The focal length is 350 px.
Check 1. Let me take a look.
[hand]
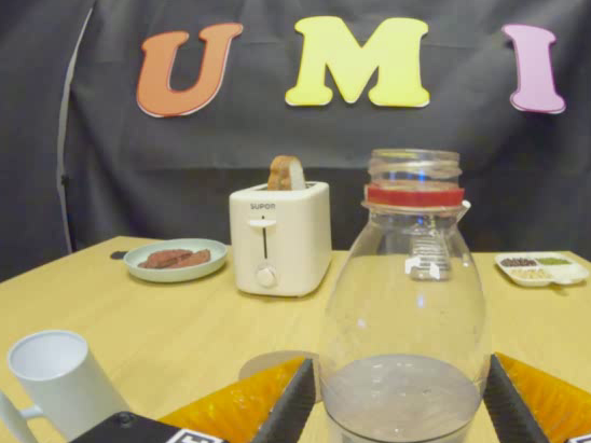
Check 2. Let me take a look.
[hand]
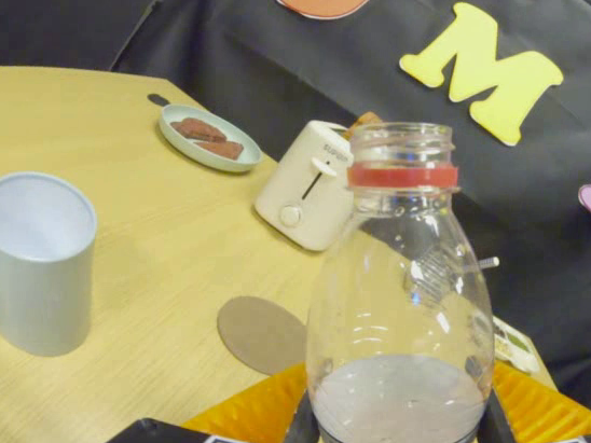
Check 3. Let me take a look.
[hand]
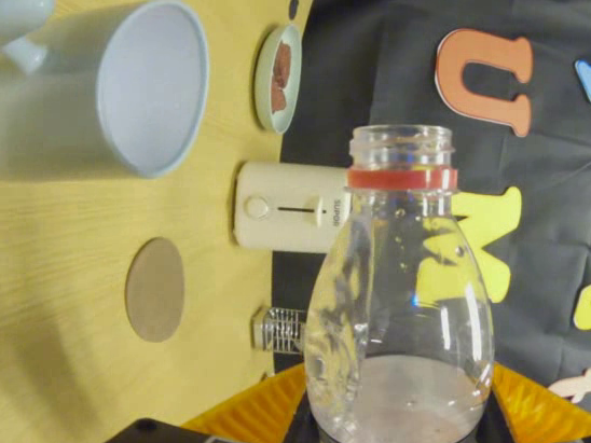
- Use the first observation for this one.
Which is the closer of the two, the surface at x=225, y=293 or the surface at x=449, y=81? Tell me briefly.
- Pretty sure it's the surface at x=225, y=293.
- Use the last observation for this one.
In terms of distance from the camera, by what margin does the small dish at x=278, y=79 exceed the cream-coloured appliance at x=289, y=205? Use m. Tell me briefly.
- About 0.103 m.
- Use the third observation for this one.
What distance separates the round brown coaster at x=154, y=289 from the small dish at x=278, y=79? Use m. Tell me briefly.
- 0.424 m or so.
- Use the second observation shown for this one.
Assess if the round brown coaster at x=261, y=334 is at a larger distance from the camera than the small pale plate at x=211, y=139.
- No
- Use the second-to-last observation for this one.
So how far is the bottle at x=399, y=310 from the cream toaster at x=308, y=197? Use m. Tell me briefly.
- roughly 0.340 m
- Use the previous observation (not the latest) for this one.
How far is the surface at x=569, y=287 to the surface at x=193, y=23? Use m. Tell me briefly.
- They're about 1.322 m apart.
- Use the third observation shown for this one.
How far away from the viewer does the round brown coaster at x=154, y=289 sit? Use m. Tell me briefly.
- Somewhere near 0.272 m.
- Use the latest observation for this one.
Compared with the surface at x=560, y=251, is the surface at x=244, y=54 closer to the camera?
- Yes
